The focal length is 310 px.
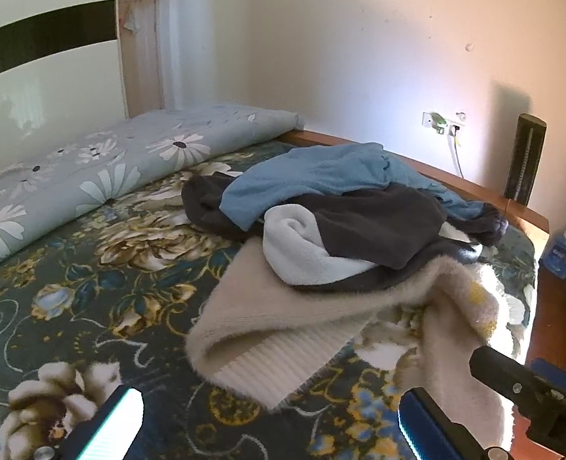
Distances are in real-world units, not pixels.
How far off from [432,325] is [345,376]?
0.104m

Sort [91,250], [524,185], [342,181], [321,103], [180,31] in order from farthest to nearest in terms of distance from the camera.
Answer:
[180,31], [321,103], [524,185], [91,250], [342,181]

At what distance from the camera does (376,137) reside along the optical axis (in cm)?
184.9

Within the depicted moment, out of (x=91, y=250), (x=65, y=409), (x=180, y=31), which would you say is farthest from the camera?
(x=180, y=31)

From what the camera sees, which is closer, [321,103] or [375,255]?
[375,255]

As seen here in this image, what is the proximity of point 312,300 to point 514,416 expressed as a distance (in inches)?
8.71

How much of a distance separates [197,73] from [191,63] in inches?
6.23

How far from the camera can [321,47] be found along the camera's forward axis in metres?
1.850

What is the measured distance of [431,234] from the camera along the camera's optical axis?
0.961 ft

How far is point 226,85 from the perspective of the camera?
256.5 centimetres

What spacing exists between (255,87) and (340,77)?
793 millimetres

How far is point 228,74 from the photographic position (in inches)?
98.13

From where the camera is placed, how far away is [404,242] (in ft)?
0.897

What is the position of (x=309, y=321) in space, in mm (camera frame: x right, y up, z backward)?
(23, -77, -253)

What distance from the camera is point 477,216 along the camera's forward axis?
0.424 m

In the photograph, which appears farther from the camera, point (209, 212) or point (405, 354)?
point (209, 212)

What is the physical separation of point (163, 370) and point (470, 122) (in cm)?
179.1

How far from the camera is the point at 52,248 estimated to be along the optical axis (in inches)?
17.07

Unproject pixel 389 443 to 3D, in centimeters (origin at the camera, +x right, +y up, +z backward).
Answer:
(8.1, -14.9, -17.6)

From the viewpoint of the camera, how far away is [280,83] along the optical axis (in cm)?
218.6

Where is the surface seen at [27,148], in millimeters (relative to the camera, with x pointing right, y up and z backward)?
(-1372, 540, -1246)

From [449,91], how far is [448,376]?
1718mm

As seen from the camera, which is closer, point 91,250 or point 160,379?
point 160,379
